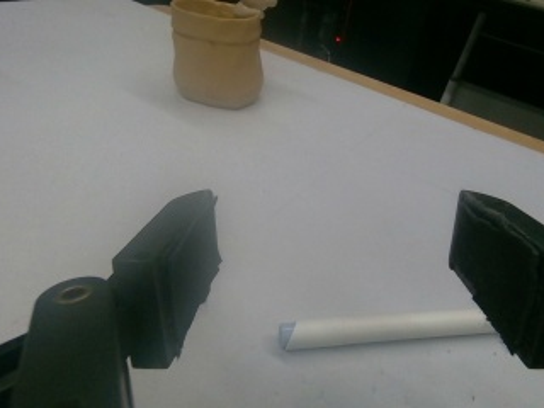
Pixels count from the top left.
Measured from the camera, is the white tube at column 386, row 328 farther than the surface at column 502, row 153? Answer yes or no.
No

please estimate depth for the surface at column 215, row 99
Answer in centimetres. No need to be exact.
~34 centimetres

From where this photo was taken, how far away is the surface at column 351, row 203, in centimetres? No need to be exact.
~26 centimetres

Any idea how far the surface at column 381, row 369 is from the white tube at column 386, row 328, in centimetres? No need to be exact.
~2 centimetres

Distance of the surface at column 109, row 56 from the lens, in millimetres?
~415 millimetres

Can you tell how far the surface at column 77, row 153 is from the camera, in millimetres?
~267 millimetres

